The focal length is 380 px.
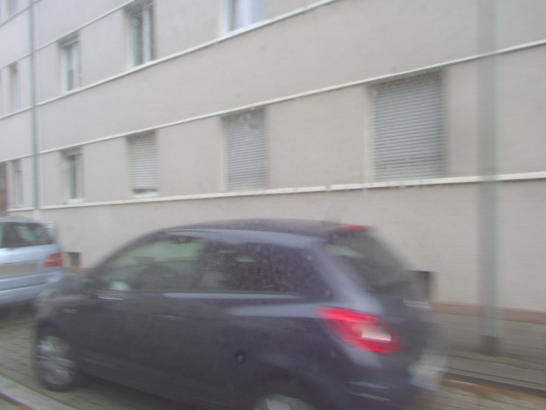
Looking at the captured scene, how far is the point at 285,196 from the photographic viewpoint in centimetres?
685

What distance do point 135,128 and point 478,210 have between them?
7.68 metres

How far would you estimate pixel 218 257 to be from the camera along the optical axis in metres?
2.70

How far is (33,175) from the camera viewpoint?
12.4m

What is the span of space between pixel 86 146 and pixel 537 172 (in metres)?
10.4

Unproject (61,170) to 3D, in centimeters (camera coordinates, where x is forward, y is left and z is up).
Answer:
(1150, 608, 93)

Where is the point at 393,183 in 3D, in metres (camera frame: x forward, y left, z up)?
(5.67, -1.83, 0.31)

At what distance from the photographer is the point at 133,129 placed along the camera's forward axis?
9.42 m

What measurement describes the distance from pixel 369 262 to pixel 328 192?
3.20 meters

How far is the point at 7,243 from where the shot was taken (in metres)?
6.28

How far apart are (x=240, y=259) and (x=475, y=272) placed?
3846 millimetres

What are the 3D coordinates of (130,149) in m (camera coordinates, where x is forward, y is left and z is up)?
(9.75, 3.50, 1.30)

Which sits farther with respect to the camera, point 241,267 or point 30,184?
point 30,184

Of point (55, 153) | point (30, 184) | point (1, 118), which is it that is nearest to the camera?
point (55, 153)

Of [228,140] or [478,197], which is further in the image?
[228,140]

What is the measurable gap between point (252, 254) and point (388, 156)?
4113 mm

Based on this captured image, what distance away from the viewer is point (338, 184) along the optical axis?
623 cm

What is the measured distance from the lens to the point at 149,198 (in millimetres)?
9261

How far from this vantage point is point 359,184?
19.7 ft

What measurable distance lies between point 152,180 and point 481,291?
7.32 m

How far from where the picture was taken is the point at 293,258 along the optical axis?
228 centimetres

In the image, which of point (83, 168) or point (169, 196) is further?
point (83, 168)

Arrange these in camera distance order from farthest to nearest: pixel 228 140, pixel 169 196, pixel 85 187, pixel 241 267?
pixel 85 187, pixel 169 196, pixel 228 140, pixel 241 267
